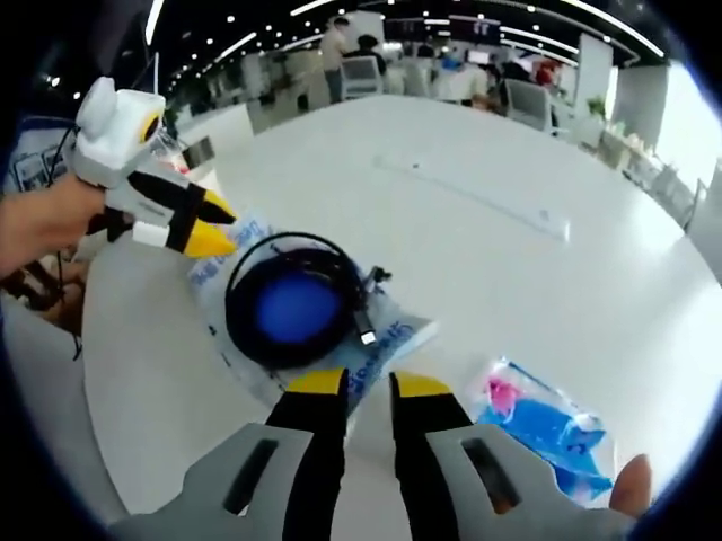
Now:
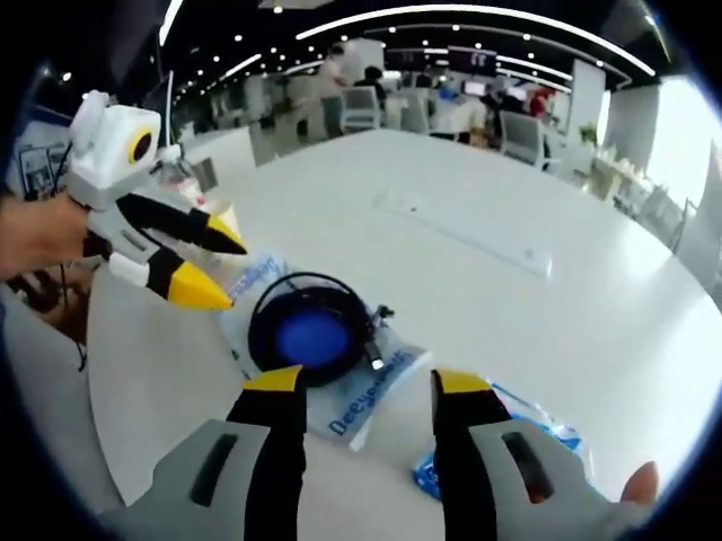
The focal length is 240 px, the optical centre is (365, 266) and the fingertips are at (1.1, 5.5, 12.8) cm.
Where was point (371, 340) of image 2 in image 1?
[361, 309]
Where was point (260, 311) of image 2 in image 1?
[237, 281]
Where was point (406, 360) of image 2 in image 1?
[405, 333]
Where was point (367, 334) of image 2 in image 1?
[357, 301]
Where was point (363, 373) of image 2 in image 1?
[353, 348]
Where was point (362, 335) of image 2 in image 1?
[352, 302]
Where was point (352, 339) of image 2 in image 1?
[342, 307]
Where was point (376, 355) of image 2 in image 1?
[367, 328]
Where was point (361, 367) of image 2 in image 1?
[350, 341]
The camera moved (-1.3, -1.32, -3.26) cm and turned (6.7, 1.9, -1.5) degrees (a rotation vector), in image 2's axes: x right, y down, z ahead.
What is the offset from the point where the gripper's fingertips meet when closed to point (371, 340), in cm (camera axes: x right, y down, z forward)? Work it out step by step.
Same point in image 1: (361, 309)
Lens distortion: small
Corrected for the turn = (361, 309) rotated by (-6.7, -1.9, 1.5) degrees = (351, 339)
Parallax in x = 351 - 371 = -20 px
Pixels from centre = 351 - 365 = -14 px
Depth = (focal length * move right - pixels from centre * move ahead) / parallax = (240 * (-1.3) - (-14) * (-3.26)) / (-20) = (-312 - 45.64) / (-20) = -357.64 / (-20) = 17.9 cm
Right of the camera: about 0.4 cm
Down from the camera: about 5.7 cm
From the fingertips = (right, down, depth) - fingertips = (0.4, 5.7, 17.9) - (1.1, 5.5, 12.8) = (-0.7, 0.2, 5.1) cm
Between the fingers? no
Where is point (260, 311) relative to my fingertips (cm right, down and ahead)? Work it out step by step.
Same point in image 1: (237, 281)
Lens distortion: small
Corrected for the turn = (237, 281) rotated by (-6.7, -1.9, 1.5) degrees = (224, 306)
Parallax in x = 224 - 260 = -36 px
Pixels from centre = 224 - 365 = -141 px
Depth = (focal length * move right - pixels from centre * move ahead) / parallax = (240 * (-1.3) - (-141) * (-3.26)) / (-36) = (-312 - 459.66) / (-36) = -771.66 / (-36) = 21.4 cm
Right of the camera: about -10.2 cm
Down from the camera: about 4.4 cm
From the fingertips = (right, down, depth) - fingertips = (-10.2, 4.4, 21.4) - (1.1, 5.5, 12.8) = (-11.3, -1.1, 8.6) cm
Between the fingers? no
